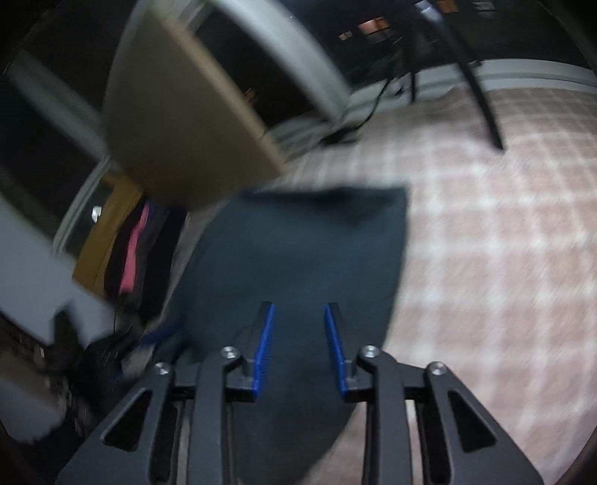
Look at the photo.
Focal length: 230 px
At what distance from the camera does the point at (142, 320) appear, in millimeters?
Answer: approximately 421 mm
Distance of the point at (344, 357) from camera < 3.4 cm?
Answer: no
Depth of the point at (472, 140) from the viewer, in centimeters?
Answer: approximately 16.7 cm
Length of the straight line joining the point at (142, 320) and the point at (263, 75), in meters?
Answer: approximately 0.573 m
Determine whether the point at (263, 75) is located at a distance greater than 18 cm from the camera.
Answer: yes
